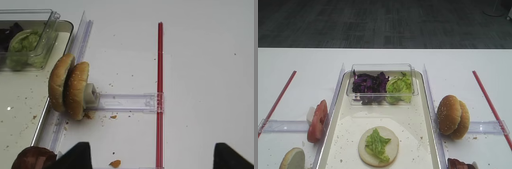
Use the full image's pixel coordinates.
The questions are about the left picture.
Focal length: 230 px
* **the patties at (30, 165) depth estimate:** 28.0cm
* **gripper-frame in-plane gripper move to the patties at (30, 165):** left: 14.5cm / down: 10.6cm
